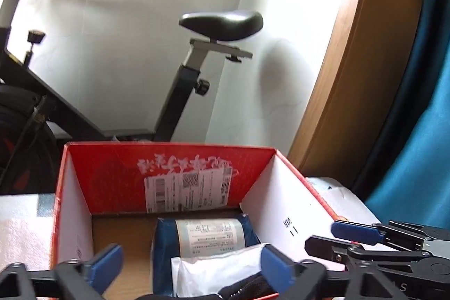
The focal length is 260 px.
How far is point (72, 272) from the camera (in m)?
0.085
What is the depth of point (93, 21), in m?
0.769
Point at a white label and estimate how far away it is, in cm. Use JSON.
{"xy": [212, 233], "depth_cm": 33.3}
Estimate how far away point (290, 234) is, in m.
0.337
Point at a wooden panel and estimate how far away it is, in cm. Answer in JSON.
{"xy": [351, 74], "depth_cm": 50.6}
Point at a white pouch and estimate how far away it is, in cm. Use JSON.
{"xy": [215, 268], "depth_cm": 30.5}
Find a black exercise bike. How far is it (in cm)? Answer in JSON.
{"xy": [62, 108], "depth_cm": 67.6}
